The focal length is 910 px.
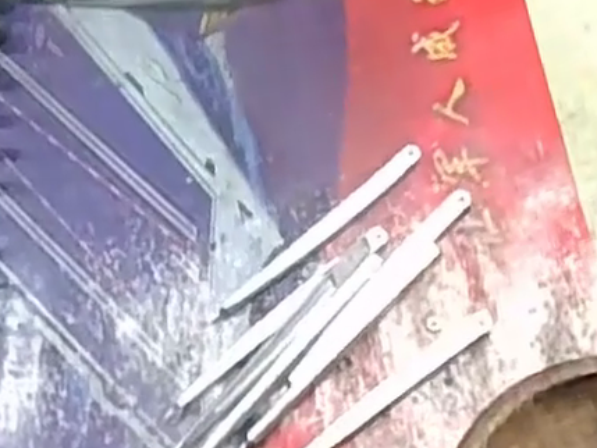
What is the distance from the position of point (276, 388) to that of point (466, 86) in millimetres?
136

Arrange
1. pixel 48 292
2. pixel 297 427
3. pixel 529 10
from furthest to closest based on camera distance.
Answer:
pixel 529 10 > pixel 48 292 > pixel 297 427

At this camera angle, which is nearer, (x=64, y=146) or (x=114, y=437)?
(x=114, y=437)

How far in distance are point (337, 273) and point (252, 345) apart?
0.037 meters

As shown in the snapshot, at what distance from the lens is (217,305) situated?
1.025 ft

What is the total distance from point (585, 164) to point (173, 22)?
0.560ft

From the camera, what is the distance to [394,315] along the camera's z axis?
1.005 feet

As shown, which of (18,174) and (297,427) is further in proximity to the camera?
(18,174)

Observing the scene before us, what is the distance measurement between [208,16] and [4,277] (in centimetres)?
13.1

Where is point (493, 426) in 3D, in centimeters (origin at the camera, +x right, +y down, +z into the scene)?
(5.7, 6.0, 26.7)

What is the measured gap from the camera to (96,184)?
1.114 ft

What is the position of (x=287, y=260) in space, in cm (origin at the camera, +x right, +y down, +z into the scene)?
(-0.4, 1.3, 31.9)

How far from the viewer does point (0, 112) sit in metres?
0.357

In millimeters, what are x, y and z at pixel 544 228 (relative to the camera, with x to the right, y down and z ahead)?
(85, 2, 314)

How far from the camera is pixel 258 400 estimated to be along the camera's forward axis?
29.3 cm

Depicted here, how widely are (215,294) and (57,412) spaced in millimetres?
64

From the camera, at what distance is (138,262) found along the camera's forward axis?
32.4cm

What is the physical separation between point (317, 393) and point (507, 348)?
6.3 centimetres

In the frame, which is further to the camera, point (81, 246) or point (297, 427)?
point (81, 246)

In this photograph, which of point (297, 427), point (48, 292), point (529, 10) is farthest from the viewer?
point (529, 10)

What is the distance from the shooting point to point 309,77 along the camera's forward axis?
0.353m

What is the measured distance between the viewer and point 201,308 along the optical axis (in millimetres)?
312

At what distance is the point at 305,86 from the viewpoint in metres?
0.351
